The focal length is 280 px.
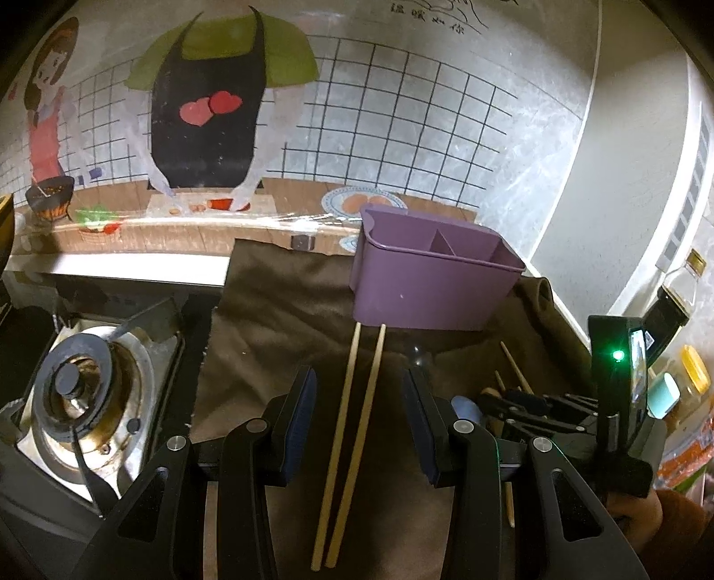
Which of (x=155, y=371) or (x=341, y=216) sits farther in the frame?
(x=341, y=216)

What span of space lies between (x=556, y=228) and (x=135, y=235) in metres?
0.685

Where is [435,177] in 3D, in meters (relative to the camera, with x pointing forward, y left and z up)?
(0.335, -0.104, 0.168)

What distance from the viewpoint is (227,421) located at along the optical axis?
182 mm

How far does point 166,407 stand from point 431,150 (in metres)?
0.408

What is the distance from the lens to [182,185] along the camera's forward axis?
0.298 m

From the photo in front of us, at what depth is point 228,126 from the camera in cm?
26.0

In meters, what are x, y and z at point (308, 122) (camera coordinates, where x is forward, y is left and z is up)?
(0.274, 0.060, 0.214)

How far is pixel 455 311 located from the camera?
0.983 ft

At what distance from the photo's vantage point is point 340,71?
0.233 meters

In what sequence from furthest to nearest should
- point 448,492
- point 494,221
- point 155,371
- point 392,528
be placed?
point 494,221
point 155,371
point 448,492
point 392,528

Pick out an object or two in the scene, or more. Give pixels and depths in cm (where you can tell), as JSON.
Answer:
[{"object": "gas stove burner", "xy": [85, 393]}, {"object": "illustrated tiled wall", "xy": [402, 125], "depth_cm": 28.5}, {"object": "brown cloth", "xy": [277, 312], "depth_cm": 27.4}, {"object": "purple divided utensil holder", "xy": [429, 277], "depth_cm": 26.2}]

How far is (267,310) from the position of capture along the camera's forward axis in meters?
0.273

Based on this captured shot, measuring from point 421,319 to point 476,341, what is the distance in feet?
0.271

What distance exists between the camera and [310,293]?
1.048ft

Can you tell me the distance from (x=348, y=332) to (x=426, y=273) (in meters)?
0.100

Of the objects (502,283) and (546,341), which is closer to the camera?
(502,283)

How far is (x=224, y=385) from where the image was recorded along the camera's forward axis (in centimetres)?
20.4
